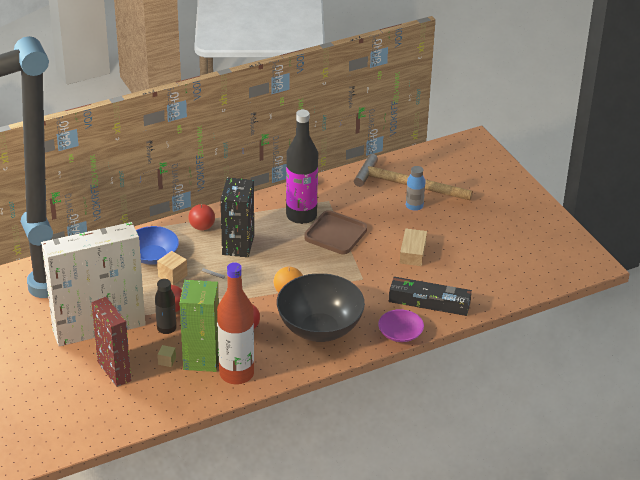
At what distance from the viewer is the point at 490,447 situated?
4.443m

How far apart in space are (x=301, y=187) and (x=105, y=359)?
0.677 metres

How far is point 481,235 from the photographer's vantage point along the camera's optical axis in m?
3.753

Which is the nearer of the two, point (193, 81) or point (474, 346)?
point (193, 81)

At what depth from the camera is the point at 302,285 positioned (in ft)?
11.549

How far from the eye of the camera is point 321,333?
3.374 m

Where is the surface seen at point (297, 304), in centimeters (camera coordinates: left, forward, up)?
(5.1, 351.5, -14.6)

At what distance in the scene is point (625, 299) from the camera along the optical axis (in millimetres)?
4946

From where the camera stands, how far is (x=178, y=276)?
359.2 cm

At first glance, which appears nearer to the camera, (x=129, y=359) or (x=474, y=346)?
(x=129, y=359)

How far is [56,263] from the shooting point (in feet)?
10.764

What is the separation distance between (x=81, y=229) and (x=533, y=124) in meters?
2.184

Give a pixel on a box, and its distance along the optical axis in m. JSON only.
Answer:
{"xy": [111, 341], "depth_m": 3.252}

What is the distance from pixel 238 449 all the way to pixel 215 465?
0.088m

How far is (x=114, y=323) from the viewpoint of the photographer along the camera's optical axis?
3229 mm

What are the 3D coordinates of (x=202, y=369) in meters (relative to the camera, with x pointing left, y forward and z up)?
(0.256, 3.372, -0.282)

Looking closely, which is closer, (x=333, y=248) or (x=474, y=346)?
(x=333, y=248)

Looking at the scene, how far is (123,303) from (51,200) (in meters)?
0.646
